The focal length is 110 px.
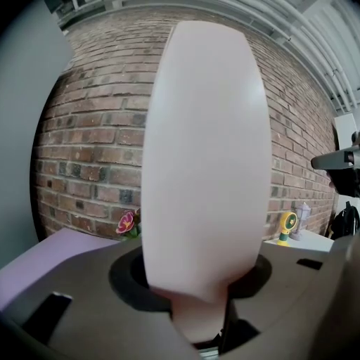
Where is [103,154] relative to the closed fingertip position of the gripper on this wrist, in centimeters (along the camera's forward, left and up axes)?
(18.5, 25.9, 13.1)

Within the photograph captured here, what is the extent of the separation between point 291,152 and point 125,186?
2.336 feet

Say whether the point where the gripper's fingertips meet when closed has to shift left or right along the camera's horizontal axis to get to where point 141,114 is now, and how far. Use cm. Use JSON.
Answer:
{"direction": "left", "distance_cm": 14.6}

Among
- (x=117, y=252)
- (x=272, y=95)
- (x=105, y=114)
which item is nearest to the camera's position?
(x=117, y=252)

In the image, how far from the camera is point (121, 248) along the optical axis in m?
0.081

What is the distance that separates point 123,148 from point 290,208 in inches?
29.59

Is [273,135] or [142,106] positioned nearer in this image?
[142,106]

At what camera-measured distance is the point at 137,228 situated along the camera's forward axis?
23.1cm

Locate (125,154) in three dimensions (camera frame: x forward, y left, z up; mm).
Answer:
(298, 162, 75)

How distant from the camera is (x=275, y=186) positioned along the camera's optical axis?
13.33 inches

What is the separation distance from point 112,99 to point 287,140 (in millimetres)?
745

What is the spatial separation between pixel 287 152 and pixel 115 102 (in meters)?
0.728

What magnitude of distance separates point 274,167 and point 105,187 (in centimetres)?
61.5

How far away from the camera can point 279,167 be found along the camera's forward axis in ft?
1.101

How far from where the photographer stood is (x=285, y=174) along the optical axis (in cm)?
34.0

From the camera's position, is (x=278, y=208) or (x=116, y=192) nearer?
(x=116, y=192)

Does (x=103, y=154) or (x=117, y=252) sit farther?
(x=103, y=154)

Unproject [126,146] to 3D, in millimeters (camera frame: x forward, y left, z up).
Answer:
(297, 161, 98)

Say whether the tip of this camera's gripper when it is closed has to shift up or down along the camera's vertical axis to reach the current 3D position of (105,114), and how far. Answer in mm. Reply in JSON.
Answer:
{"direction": "up", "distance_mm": 266}

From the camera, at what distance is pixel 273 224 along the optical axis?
348mm

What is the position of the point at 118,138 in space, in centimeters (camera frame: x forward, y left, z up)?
(29.4, 18.8, 12.3)

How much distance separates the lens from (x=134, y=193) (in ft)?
0.996

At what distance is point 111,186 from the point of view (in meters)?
0.298

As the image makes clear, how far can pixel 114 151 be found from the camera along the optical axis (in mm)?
295

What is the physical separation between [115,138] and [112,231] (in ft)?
0.945

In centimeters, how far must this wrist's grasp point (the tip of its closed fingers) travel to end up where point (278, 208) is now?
48.5

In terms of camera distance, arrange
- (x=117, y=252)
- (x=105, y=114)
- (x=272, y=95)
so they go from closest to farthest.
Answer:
1. (x=117, y=252)
2. (x=105, y=114)
3. (x=272, y=95)
